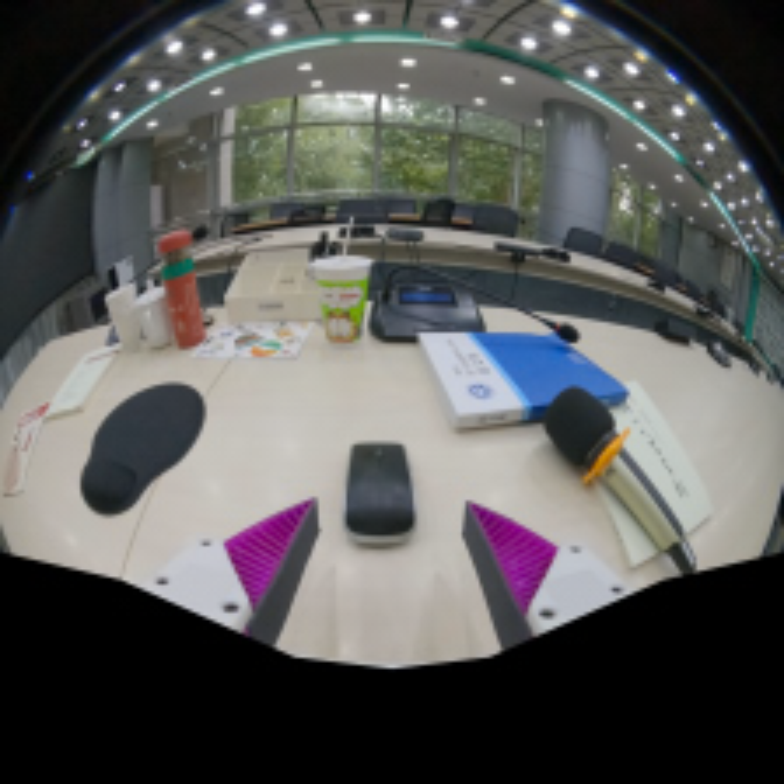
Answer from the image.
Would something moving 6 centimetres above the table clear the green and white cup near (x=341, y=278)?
Nope
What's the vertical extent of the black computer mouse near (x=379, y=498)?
2.9 centimetres
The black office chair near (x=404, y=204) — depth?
390.9 centimetres
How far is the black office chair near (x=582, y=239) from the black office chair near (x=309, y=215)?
284.4 centimetres
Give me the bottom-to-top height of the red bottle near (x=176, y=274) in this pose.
20.0 centimetres
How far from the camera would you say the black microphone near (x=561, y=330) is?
46.8 centimetres
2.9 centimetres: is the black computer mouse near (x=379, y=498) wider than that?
Yep
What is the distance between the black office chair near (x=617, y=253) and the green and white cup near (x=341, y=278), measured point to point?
420.5 centimetres
